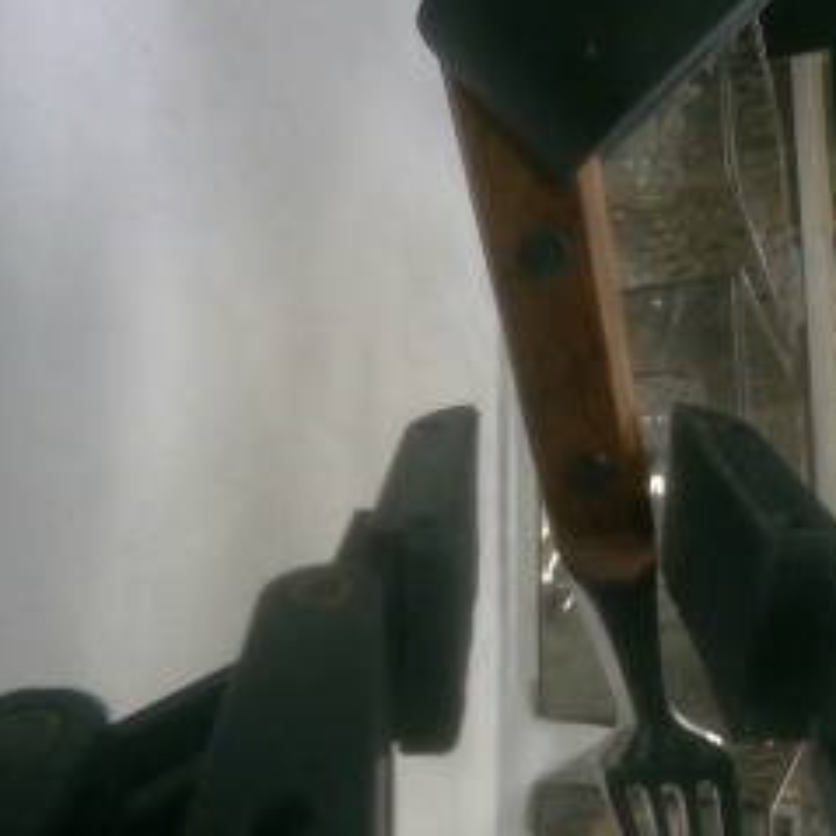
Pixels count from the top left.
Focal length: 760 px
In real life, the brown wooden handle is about 1.9 in long.
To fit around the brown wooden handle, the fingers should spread 0.5 in.
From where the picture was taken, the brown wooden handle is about 3.2 in away.
